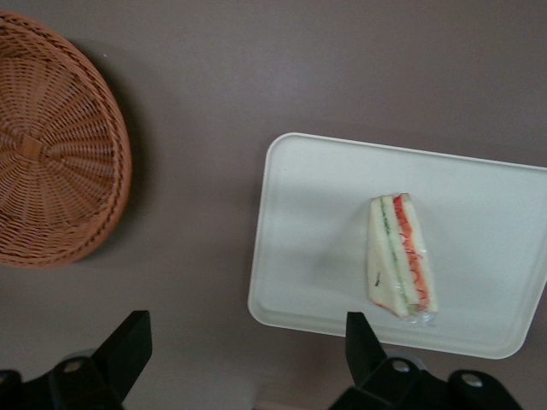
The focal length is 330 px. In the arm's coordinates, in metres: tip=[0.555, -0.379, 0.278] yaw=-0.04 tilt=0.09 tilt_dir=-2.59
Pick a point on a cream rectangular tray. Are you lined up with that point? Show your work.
Cream rectangular tray: at (479, 213)
Going straight down, the gripper lands at: (280, 204)
Offset right in the image ≈ 0.251 m
Offset up in the image ≈ -0.010 m
Image right, in the arm's axes = (cos(yaw), sin(yaw)) = (cos(-0.04), sin(-0.04)) = (0.999, -0.040)
Image up, in the arm's axes = (-sin(yaw), cos(yaw)) = (0.040, 0.999)
Move = offset right * image right + offset up * image up = 0.251 * (0.999, -0.040) + (-0.010) * (0.040, 0.999) = (0.250, -0.020) m
Goal = tip + move = (0.555, -0.379) + (0.250, -0.020) = (0.805, -0.399) m
Distance to move = sqrt(0.250^2 + (-0.020)^2) = 0.251 m
Lined up (within 0.02 m)? 0.251 >= 0.02, so no
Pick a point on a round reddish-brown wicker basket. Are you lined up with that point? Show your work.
Round reddish-brown wicker basket: at (51, 144)
Going straight down, the gripper lands at: (280, 204)
Offset right in the image ≈ -0.287 m
Offset up in the image ≈ 0.081 m
Image right, in the arm's axes = (cos(yaw), sin(yaw)) = (cos(-0.04), sin(-0.04)) = (0.999, -0.040)
Image up, in the arm's axes = (-sin(yaw), cos(yaw)) = (0.040, 0.999)
Move = offset right * image right + offset up * image up = -0.287 * (0.999, -0.040) + 0.081 * (0.040, 0.999) = (-0.283, 0.092) m
Goal = tip + move = (0.555, -0.379) + (-0.283, 0.092) = (0.272, -0.287) m
Distance to move = sqrt((-0.283)^2 + 0.092^2) = 0.298 m
Lined up (within 0.02 m)? 0.298 >= 0.02, so no
